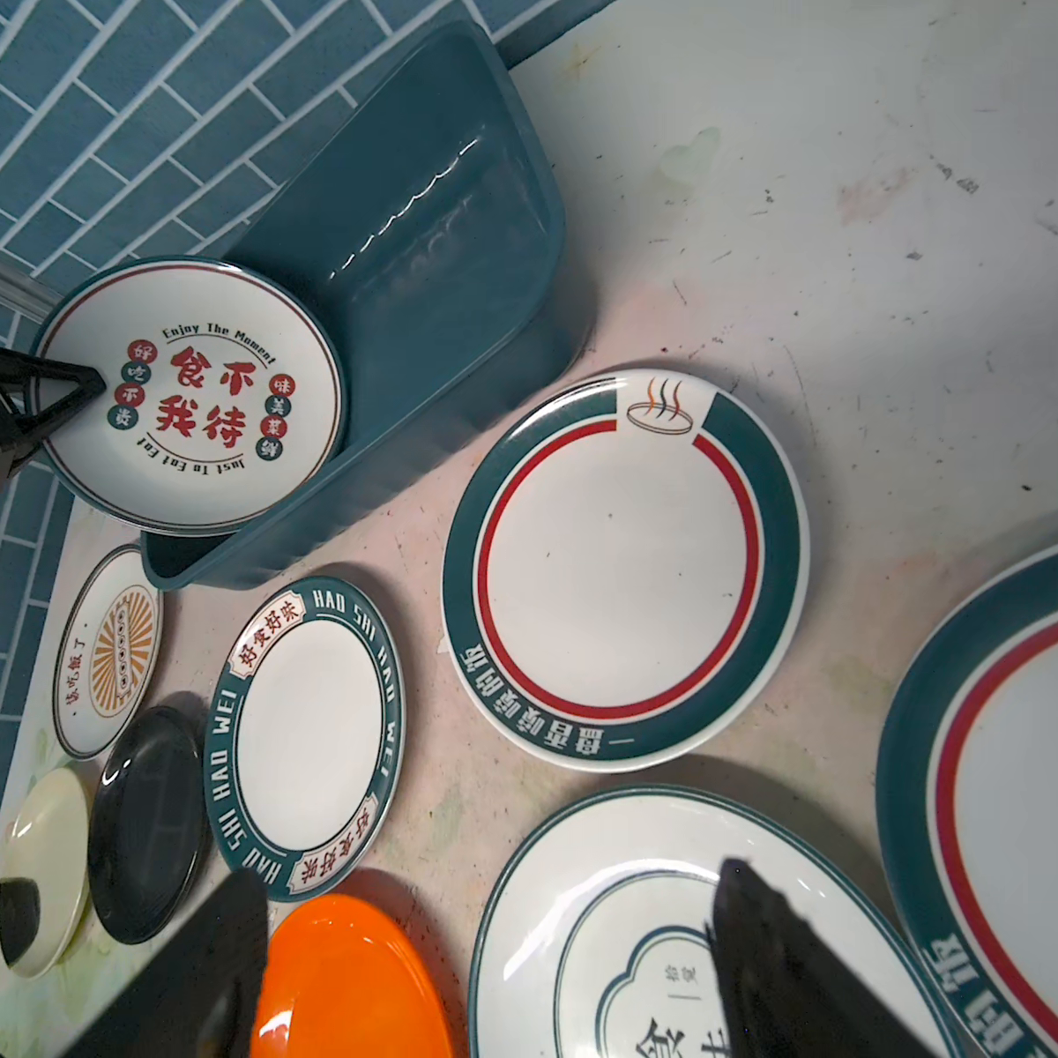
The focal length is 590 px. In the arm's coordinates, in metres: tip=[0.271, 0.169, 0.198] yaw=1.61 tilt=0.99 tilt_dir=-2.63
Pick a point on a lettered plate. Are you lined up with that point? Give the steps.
Lettered plate: at (308, 703)
Going straight down, the gripper lands at: (733, 839)
Gap right in the picture ≈ -0.263 m
Gap up in the picture ≈ 0.073 m
Picture right, in the arm's axes = (cos(yaw), sin(yaw)) = (cos(1.61), sin(1.61)) = (-0.039, 0.999)
Picture up, in the arm's axes = (-sin(yaw), cos(yaw)) = (-0.999, -0.039)
Move = gap right · picture right + gap up · picture up = -0.263 · (-0.039, 0.999) + 0.073 · (-0.999, -0.039) = (-0.063, -0.266) m
New position = tip + move = (0.271, 0.169) + (-0.063, -0.266) = (0.208, -0.097) m
Distance to move = √((-0.063)² + (-0.266)²) = 0.273 m
Lined up (within 0.02 m)? 0.273 ≥ 0.02, so no
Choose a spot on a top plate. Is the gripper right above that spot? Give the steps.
Top plate: at (208, 431)
Going straight down, the gripper lands at: (733, 839)
Gap right in the picture ≈ -0.291 m
Gap up in the picture ≈ 0.239 m
Picture right, in the arm's axes = (cos(yaw), sin(yaw)) = (cos(1.61), sin(1.61)) = (-0.039, 0.999)
Picture up, in the arm's axes = (-sin(yaw), cos(yaw)) = (-0.999, -0.039)
Move = gap right · picture right + gap up · picture up = -0.291 · (-0.039, 0.999) + 0.239 · (-0.999, -0.039) = (-0.227, -0.300) m
New position = tip + move = (0.271, 0.169) + (-0.227, -0.300) = (0.044, -0.131) m
Distance to move = √((-0.227)² + (-0.300)²) = 0.376 m
Lined up (within 0.02 m)? 0.376 ≥ 0.02, so no
